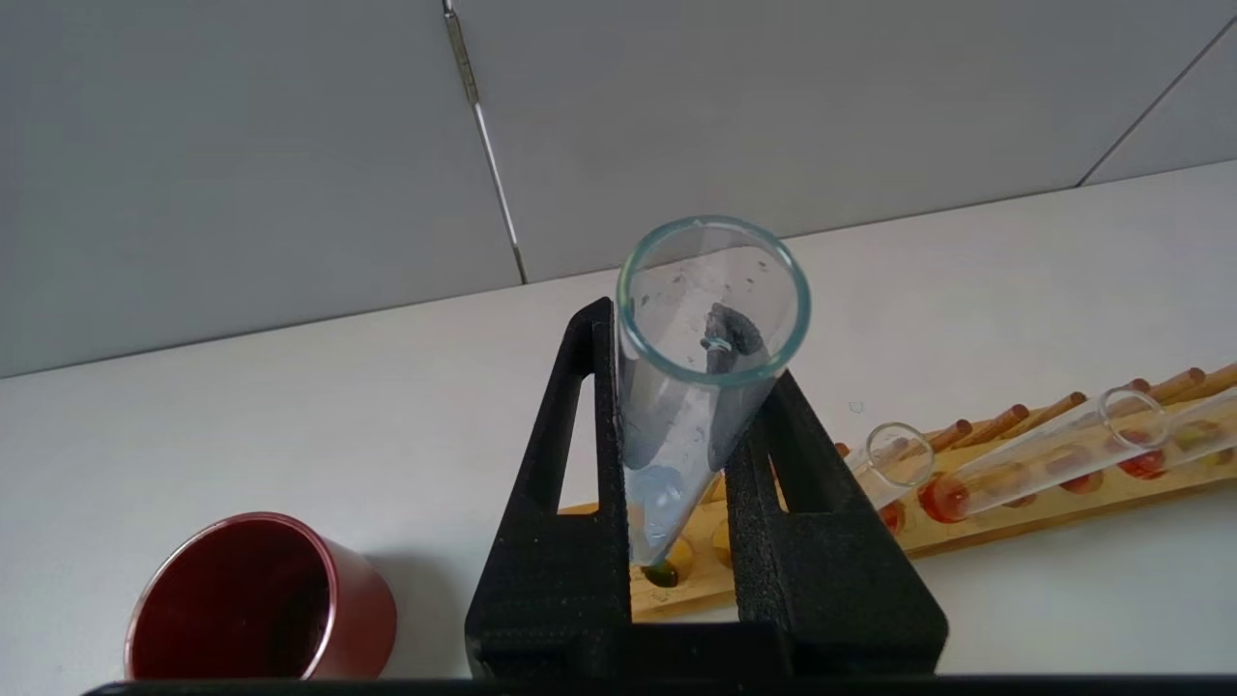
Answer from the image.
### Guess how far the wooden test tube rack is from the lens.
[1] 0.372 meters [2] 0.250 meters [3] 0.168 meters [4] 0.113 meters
[2]

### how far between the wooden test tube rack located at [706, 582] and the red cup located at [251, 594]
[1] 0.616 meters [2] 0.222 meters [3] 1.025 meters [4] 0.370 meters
[2]

